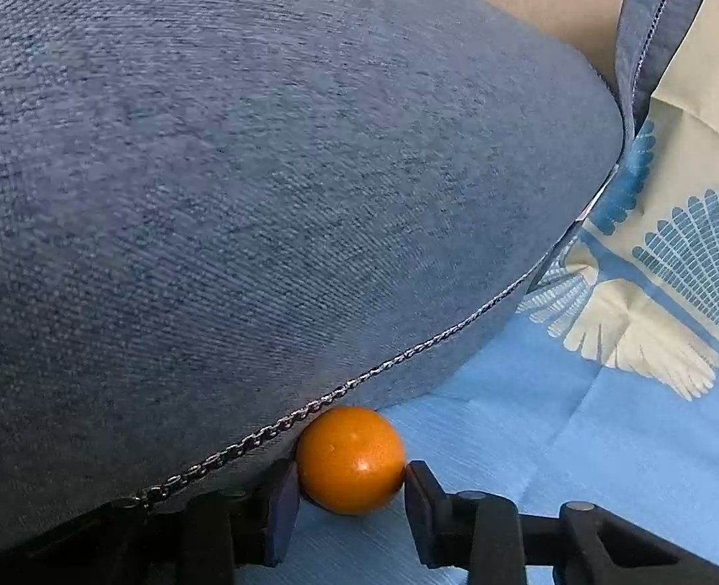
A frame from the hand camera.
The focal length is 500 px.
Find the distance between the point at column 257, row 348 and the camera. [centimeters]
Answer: 9.9
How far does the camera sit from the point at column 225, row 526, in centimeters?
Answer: 8.2
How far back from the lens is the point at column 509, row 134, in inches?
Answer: 6.3
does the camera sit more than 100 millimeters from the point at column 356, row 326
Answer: yes
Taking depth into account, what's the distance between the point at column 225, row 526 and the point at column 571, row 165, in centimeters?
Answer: 23.3
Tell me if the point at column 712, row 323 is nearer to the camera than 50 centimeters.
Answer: yes
